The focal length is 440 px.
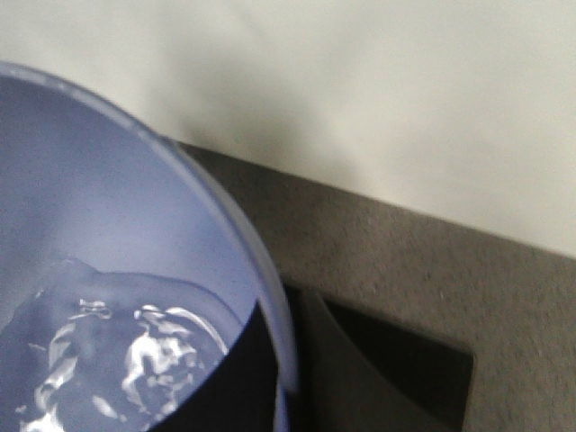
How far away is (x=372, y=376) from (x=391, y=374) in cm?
26.7

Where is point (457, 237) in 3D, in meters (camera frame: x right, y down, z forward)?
(0.144, 0.026, 0.384)

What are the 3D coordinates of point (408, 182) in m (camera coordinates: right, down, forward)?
(0.101, -0.021, 0.382)

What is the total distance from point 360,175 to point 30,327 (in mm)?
297

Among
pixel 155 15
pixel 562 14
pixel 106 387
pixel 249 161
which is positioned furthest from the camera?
pixel 249 161

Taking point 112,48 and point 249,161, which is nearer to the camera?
point 112,48

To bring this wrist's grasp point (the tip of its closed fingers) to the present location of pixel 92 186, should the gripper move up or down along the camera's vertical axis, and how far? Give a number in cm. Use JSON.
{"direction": "up", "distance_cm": 3.8}

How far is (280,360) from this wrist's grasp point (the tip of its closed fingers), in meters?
0.03

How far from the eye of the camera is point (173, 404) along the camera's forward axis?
141 mm

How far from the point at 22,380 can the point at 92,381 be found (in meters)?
0.02

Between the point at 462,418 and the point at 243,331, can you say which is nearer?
the point at 243,331

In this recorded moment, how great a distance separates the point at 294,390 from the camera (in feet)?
0.31

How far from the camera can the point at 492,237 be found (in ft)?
1.25

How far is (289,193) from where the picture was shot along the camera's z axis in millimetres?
419

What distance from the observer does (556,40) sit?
248 mm

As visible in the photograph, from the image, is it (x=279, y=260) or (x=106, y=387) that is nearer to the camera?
(x=106, y=387)

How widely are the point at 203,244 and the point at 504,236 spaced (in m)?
0.33

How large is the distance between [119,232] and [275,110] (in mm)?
236

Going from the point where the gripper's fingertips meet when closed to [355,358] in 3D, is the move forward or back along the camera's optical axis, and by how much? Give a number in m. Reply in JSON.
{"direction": "back", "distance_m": 0.036}

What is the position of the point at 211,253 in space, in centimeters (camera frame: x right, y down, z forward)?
(-2.6, 1.5, 14.2)

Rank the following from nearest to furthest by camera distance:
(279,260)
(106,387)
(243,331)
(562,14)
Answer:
1. (243,331)
2. (106,387)
3. (562,14)
4. (279,260)

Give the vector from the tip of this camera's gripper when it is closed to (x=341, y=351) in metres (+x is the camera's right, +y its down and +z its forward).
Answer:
(0.009, -0.004, -0.034)

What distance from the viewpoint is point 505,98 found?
28.7 centimetres

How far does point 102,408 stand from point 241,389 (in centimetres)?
9.6

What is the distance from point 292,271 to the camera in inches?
14.73

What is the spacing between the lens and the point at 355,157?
14.93 inches

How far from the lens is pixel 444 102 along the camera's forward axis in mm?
305
